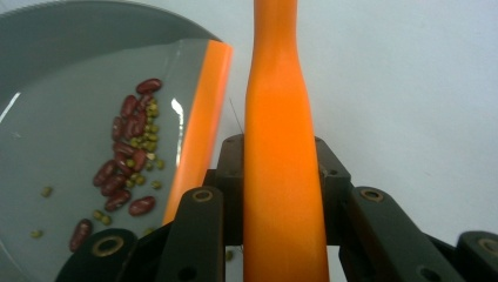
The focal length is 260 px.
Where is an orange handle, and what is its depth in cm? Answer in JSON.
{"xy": [284, 228], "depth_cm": 7.0}
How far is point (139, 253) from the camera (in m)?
0.061
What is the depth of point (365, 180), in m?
0.138
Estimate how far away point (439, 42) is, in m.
0.171
